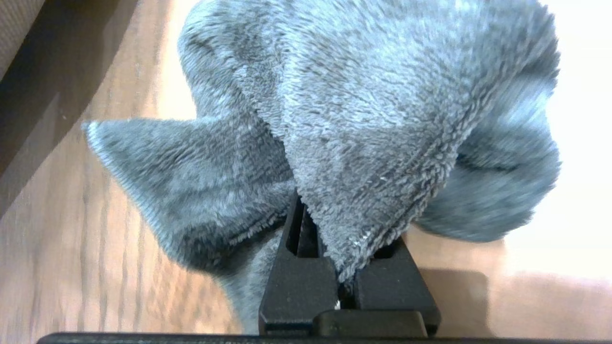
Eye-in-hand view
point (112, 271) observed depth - 15.0 cm
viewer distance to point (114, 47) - 14.3 cm
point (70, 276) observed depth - 15.9 cm
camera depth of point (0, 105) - 16.6 cm
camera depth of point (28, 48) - 15.8 cm
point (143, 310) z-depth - 14.5 cm
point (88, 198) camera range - 15.3 cm
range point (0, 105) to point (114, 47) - 8.3 cm
